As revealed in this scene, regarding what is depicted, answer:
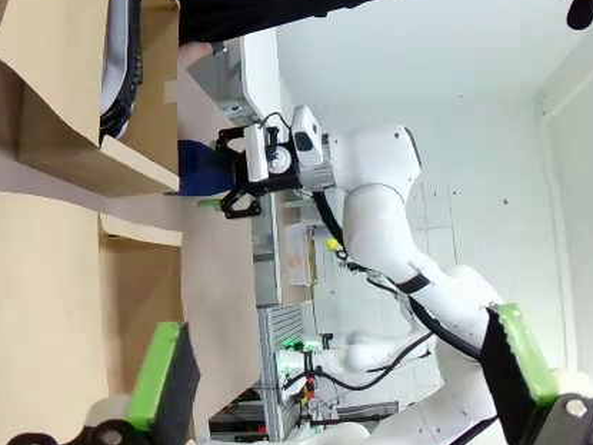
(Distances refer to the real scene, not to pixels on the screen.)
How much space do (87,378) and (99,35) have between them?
0.271 m

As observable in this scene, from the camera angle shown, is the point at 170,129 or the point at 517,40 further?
the point at 517,40

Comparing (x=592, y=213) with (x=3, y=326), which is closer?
(x=3, y=326)

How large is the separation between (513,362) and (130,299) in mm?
518

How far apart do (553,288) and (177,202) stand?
9.298 ft

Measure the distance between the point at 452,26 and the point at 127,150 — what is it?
2615mm

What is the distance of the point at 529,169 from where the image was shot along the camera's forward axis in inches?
122.31

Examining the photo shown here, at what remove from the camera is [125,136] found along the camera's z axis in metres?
0.582

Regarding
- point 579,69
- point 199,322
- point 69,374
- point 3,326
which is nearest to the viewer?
point 3,326

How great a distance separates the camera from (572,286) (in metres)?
2.864

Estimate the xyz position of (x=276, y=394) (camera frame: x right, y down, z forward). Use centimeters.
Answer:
(-10.2, 85.1, 247.8)

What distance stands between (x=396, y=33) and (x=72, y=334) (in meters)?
2.763

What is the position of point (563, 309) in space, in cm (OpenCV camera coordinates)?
(165.5, 56.3, 290.8)

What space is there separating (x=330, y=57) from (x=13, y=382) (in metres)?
2.974

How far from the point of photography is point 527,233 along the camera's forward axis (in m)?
3.026

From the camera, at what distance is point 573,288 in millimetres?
2843

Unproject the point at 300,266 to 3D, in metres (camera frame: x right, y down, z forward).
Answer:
(0.023, 0.244, 2.843)

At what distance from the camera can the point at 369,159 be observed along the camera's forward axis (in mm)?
746

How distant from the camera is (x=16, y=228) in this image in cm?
28.8

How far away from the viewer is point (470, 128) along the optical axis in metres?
3.220

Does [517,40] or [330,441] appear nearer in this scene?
[330,441]

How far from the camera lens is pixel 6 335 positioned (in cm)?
26.9

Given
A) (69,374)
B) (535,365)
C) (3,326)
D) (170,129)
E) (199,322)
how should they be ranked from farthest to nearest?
(199,322) → (170,129) → (69,374) → (3,326) → (535,365)
